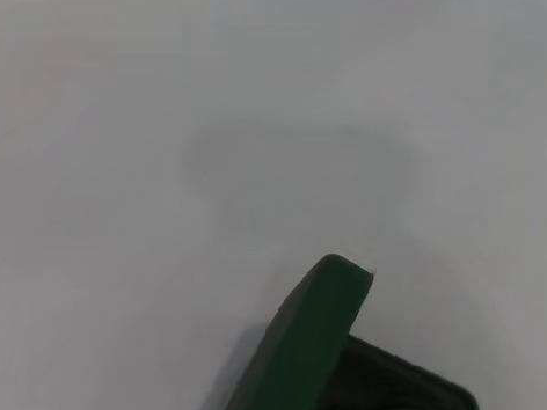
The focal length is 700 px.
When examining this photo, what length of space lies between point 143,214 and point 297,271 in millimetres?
72

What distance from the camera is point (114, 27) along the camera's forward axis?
14.25 inches

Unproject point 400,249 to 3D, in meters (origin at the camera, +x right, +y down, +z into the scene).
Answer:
(0.053, 0.019, 0.299)

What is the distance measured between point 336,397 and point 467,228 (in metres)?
0.106

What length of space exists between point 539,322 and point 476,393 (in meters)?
0.040

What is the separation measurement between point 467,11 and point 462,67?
3.9 cm

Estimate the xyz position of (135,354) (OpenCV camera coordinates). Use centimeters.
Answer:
(-5.4, 5.9, 27.4)

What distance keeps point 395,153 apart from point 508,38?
93 mm

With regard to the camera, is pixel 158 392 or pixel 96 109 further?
pixel 96 109

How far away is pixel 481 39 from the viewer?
14.17 inches

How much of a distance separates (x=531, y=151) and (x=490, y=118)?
0.024m

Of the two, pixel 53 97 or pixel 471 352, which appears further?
pixel 53 97

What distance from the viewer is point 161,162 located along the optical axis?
32.0 cm

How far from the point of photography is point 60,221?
30.4 centimetres

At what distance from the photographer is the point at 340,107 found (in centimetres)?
33.7

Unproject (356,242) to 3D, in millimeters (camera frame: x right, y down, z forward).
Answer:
(35, 16, 300)

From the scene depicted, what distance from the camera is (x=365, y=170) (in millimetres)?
319

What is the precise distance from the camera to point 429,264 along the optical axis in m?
0.295

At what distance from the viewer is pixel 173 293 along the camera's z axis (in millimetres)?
287

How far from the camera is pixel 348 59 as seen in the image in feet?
1.156

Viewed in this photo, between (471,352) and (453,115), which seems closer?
(471,352)
